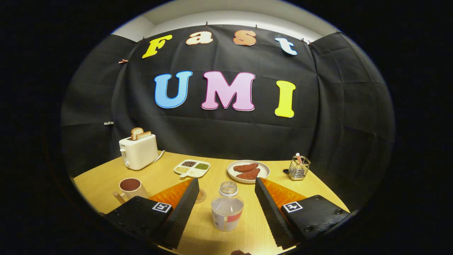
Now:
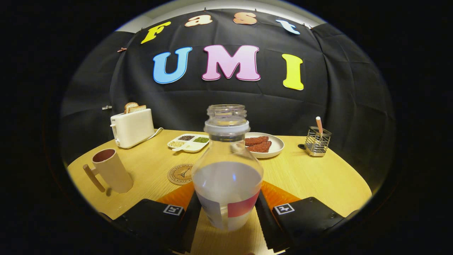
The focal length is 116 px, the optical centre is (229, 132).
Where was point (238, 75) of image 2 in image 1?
[234, 105]
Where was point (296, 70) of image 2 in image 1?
[288, 97]
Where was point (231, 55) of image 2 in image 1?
[229, 83]
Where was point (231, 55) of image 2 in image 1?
[228, 83]
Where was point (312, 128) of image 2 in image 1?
[295, 157]
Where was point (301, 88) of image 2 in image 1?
[291, 115]
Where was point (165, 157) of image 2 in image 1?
[173, 181]
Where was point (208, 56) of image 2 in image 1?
[207, 83]
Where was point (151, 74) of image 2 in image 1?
[153, 95]
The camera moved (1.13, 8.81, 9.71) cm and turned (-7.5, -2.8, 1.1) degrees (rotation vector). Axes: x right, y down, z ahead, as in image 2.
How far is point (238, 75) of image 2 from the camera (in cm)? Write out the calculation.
Match in image 1: (234, 105)
Lens distortion: too large to triangulate
Estimated depth: about 61.1 cm
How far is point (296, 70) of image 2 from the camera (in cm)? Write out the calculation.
Match in image 1: (288, 97)
Lens distortion: too large to triangulate
Estimated depth: about 57.2 cm
